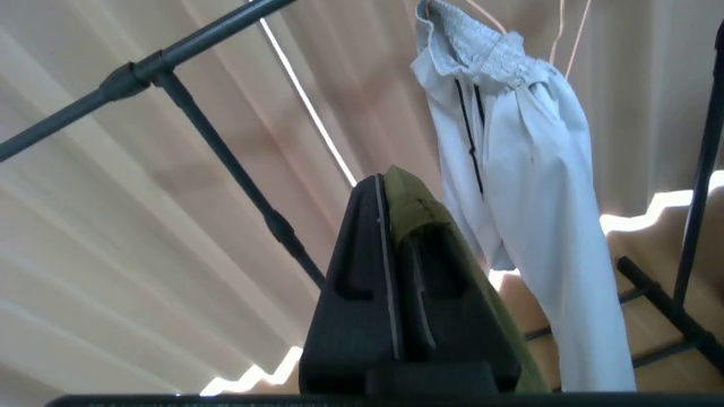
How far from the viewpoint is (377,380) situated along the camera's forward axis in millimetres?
64

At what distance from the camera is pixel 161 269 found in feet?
3.411

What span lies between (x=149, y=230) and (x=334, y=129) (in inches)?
22.00

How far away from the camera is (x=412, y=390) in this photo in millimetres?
62

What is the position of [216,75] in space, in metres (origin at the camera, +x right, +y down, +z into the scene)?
(-0.290, -0.265, 0.752)

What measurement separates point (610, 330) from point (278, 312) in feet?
3.269

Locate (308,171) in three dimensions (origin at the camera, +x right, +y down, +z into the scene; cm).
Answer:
(-12.6, -8.4, 92.4)

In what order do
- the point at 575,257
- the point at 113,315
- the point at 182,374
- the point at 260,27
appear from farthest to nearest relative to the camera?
the point at 182,374 → the point at 113,315 → the point at 260,27 → the point at 575,257

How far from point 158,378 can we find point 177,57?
1.362 meters

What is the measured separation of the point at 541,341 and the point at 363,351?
1196 mm

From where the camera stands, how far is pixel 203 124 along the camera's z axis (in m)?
0.486

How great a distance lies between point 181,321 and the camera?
3.919ft

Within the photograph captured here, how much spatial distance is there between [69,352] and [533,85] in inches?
59.81

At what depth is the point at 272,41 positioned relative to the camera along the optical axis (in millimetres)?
687

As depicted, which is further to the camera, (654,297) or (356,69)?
(654,297)

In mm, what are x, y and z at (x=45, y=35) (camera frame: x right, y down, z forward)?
(-537, -291, 628)

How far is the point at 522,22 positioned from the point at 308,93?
470 millimetres

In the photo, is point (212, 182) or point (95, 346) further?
point (95, 346)

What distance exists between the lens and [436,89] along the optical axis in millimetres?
547

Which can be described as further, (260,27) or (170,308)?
(170,308)

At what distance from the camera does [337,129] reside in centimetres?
81.1

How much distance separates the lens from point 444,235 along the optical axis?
0.329 ft

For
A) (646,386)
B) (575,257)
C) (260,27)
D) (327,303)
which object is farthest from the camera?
(646,386)
